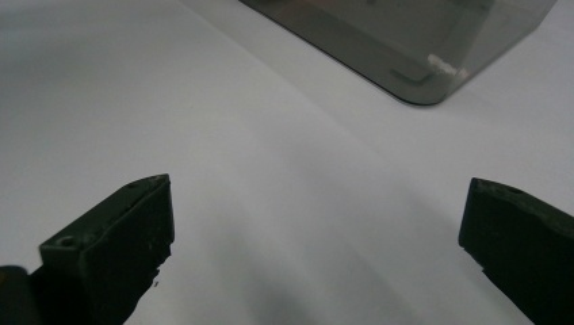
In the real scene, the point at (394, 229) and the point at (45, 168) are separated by 194 mm, point to point.
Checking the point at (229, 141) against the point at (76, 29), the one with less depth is the point at (229, 141).
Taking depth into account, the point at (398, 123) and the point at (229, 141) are 101 mm apart.
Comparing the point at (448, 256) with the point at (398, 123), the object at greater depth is the point at (398, 123).
